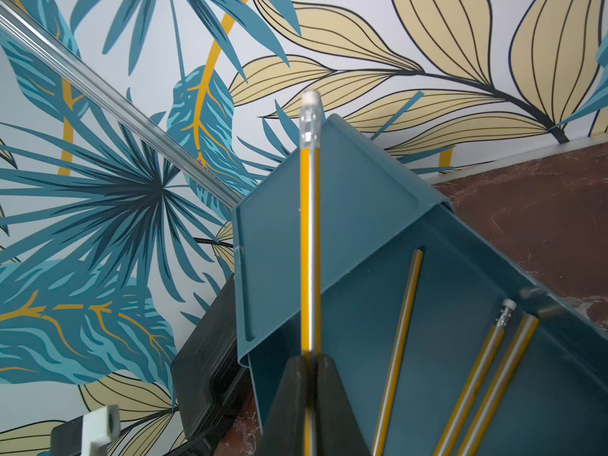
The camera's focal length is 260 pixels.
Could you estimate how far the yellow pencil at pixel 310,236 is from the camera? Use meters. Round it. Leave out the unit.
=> 0.09
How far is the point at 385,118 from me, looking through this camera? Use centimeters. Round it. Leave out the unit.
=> 42
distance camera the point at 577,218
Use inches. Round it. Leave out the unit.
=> 12
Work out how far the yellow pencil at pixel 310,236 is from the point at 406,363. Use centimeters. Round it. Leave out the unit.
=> 16
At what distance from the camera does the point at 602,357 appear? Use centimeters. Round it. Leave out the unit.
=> 12
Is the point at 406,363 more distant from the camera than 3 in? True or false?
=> true
